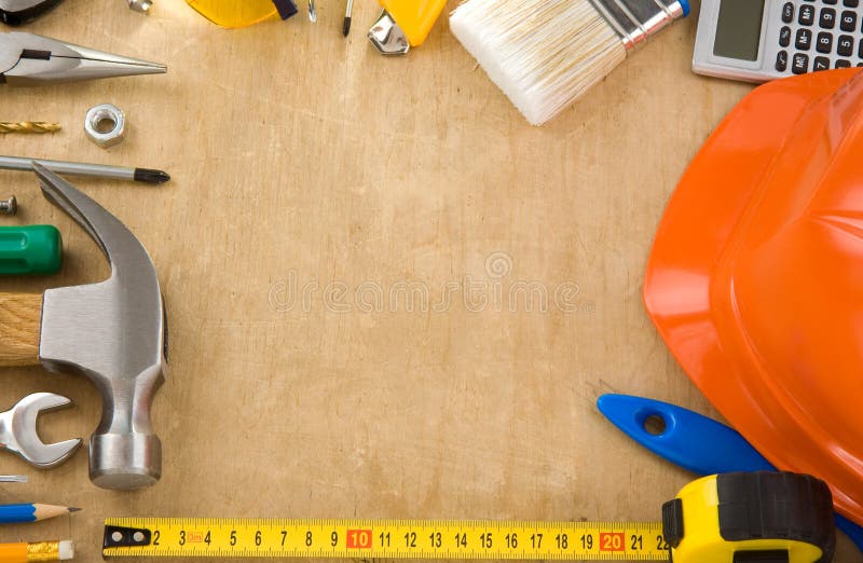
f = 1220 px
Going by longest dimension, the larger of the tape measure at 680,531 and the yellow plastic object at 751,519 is the tape measure.
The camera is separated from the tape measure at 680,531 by 46.8 centimetres.
